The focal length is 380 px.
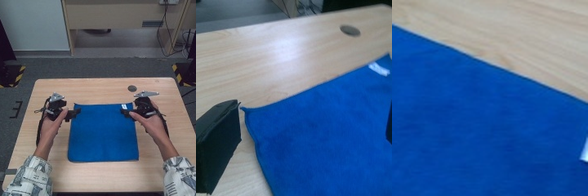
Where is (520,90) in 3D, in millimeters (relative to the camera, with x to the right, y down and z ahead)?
(19, -5, 239)

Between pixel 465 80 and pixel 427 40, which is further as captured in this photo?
pixel 427 40

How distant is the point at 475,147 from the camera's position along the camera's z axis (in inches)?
8.57

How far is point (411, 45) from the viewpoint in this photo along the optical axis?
28.0 cm

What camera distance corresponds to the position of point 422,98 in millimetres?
247

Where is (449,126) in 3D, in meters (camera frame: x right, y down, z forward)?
(-0.025, 0.017, 0.230)

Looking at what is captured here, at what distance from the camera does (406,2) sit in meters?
0.314

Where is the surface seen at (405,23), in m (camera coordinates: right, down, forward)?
(-0.067, -0.059, 0.298)

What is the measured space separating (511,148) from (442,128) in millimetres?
45

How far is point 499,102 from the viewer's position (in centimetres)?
23.6

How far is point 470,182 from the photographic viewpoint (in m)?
0.204

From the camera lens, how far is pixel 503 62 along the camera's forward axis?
0.257 m

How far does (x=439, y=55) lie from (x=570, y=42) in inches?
3.65

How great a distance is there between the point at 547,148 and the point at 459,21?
131mm

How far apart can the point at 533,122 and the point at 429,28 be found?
0.397 ft

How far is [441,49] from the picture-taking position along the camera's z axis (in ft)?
0.897

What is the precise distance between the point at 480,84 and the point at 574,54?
0.222 ft

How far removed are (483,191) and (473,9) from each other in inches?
6.08

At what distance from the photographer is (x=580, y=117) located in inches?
8.66
